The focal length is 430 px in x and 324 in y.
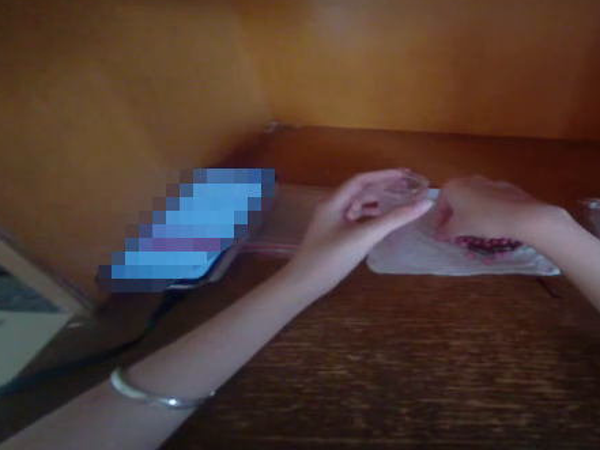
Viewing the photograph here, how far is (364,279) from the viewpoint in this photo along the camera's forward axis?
0.381m

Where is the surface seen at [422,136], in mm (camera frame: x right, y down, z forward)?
(160, -159, 565)

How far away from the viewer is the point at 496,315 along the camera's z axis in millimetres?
328

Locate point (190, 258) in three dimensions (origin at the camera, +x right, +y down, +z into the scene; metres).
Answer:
(-0.075, 0.031, 0.389)

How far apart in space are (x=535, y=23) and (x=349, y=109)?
266 mm

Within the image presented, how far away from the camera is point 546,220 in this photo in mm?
270

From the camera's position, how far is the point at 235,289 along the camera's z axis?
376 mm

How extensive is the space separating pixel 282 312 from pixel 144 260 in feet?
0.449

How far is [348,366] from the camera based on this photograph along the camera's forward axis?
0.329 metres

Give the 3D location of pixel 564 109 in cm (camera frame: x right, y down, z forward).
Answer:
(31.8, -18.7, 45.2)

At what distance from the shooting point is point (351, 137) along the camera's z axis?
1.935 ft

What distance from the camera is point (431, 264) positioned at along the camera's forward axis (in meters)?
0.375

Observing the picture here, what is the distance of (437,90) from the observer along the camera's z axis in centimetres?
48.3

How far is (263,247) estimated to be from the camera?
1.384 feet

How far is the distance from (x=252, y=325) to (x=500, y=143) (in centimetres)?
42.4

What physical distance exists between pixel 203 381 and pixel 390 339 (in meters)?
0.118

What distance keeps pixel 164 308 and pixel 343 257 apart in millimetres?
142
